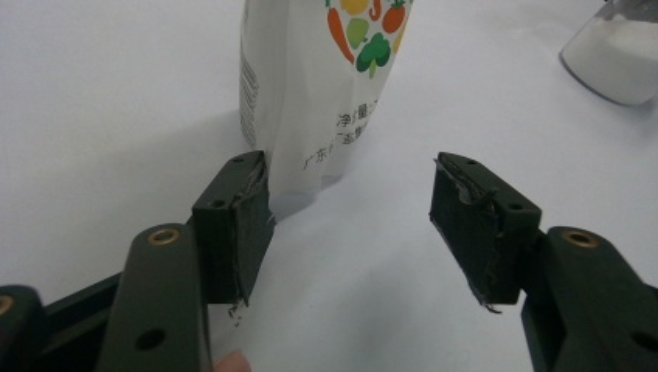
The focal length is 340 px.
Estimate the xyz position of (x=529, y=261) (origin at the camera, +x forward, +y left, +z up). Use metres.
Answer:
(0.073, -0.045, -0.017)

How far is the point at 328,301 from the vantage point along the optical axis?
10.9 cm

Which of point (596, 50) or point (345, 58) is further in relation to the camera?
point (596, 50)

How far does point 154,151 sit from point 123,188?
0.062 ft

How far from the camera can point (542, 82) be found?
0.26 metres

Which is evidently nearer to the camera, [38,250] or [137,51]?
[38,250]

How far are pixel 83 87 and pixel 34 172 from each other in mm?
43

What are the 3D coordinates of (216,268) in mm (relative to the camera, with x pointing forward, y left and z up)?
(74, 24, -18)

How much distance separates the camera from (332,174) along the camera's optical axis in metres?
0.14

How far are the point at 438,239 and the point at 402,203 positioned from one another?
20 mm

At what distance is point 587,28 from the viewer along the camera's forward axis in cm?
27.8

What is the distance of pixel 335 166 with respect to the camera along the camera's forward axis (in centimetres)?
13.5

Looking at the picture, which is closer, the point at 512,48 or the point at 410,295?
the point at 410,295

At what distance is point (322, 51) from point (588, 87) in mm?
289

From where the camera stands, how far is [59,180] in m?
0.11

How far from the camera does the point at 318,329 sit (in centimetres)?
10.3

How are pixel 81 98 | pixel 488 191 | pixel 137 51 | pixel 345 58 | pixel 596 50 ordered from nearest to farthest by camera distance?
pixel 488 191, pixel 345 58, pixel 81 98, pixel 137 51, pixel 596 50

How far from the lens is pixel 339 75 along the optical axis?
0.10 meters

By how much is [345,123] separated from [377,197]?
43 millimetres

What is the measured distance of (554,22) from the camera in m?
0.35

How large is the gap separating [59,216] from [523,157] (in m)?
0.21

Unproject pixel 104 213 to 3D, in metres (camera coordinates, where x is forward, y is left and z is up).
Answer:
(0.105, 0.070, -0.009)

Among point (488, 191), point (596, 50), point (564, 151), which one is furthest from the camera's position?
point (596, 50)
